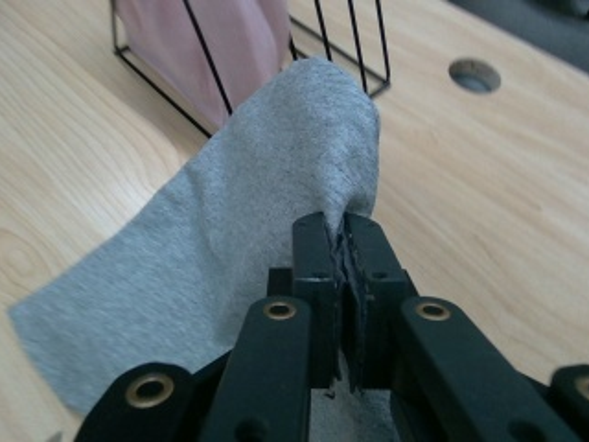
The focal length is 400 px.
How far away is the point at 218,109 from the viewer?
0.939 feet

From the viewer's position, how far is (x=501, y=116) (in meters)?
0.344

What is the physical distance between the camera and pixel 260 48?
0.801ft

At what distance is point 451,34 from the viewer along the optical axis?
403mm

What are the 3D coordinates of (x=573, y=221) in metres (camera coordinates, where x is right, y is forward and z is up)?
(0.207, 0.292, -0.001)

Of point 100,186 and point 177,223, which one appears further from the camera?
point 100,186

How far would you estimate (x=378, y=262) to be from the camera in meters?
0.082

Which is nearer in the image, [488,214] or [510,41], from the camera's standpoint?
[488,214]

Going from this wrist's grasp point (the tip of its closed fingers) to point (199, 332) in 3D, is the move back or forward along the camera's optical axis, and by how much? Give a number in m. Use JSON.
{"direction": "forward", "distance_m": 0.114}

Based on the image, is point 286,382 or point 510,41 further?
point 510,41

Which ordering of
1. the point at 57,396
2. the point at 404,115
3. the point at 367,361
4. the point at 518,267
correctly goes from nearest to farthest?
the point at 367,361, the point at 57,396, the point at 518,267, the point at 404,115

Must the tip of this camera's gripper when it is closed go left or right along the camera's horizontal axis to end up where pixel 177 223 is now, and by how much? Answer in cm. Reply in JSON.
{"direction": "left", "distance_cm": 8.3}

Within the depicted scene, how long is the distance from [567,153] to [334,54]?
0.723 feet

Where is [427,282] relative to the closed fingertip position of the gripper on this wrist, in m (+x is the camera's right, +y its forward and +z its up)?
(0.077, 0.146, -0.034)

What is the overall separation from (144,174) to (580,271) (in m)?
0.315

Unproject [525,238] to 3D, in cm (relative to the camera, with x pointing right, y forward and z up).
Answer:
(16.5, 28.2, -1.2)

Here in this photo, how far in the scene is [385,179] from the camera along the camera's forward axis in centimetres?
30.2

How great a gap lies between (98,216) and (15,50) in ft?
0.669

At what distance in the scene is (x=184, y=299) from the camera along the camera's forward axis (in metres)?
0.233

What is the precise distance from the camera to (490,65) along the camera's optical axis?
380mm

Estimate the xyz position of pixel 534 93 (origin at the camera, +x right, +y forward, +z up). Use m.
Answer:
(0.221, 0.363, 0.118)

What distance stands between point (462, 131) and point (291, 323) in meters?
0.315

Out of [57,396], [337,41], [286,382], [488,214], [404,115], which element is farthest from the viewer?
[337,41]

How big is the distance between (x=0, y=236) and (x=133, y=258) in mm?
95

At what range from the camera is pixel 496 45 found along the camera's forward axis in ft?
1.306

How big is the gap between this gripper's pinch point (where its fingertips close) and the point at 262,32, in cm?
17.8
